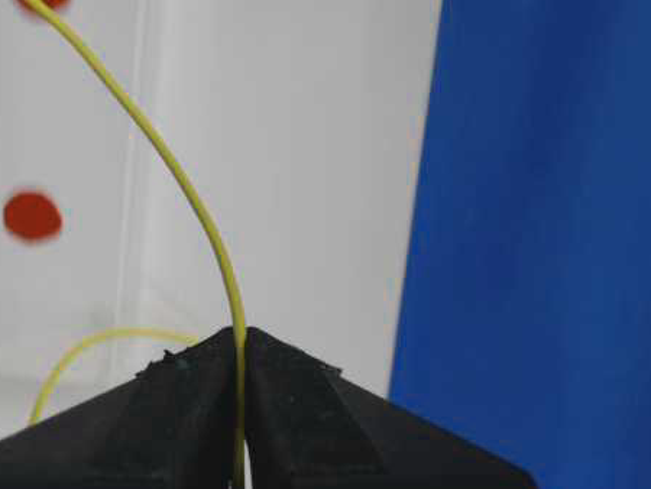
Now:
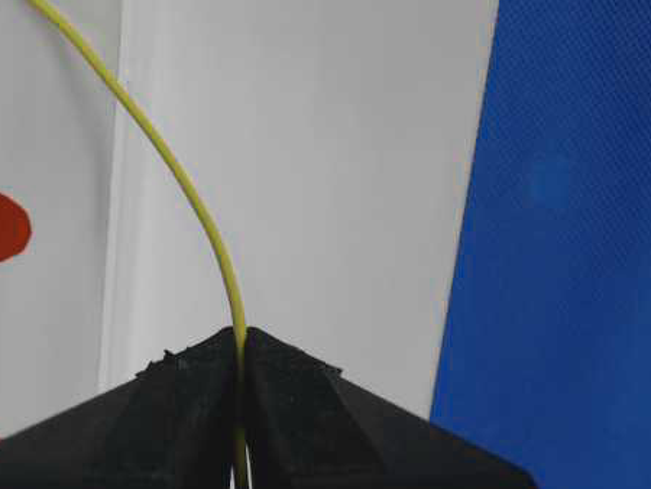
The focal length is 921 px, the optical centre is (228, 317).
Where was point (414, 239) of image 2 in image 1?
[395, 41]
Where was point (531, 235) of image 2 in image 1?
[495, 38]
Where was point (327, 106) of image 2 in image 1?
out of view
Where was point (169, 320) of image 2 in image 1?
[186, 112]
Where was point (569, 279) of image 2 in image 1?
[528, 79]
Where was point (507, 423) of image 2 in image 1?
[479, 212]
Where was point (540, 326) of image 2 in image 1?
[505, 122]
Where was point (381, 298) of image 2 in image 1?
[368, 95]
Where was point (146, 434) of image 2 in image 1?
on the gripper
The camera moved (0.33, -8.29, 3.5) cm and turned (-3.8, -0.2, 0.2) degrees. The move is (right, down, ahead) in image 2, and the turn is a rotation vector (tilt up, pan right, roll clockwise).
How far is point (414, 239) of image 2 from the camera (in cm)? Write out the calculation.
Same point in image 1: (395, 41)
Lens distortion: small
Without the rotation = (395, 41) rotated by (3.8, 0.2, -0.2) degrees = (401, -28)
Parallax in y = -28 - 239 = -267 px
Pixels from centre = -28 - 317 = -345 px
Depth = (focal length × move down - pixels from centre × move ahead) / parallax = (921 × (-8.29) - (-345) × 3.5) / (-267) = (-7635.09 - (-1207.5)) / (-267) = -6427.59 / (-267) = 24.1 cm
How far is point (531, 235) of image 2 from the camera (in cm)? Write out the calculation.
Same point in image 1: (495, 38)
Lens distortion: small
Without the rotation = (495, 38) rotated by (3.8, 0.2, -0.2) degrees = (504, -31)
Parallax in y = -31 - 235 = -266 px
Pixels from centre = -31 - 317 = -348 px
Depth = (focal length × move down - pixels from centre × move ahead) / parallax = (921 × (-8.29) - (-348) × 3.5) / (-266) = (-7635.09 - (-1218)) / (-266) = -6417.09 / (-266) = 24.1 cm
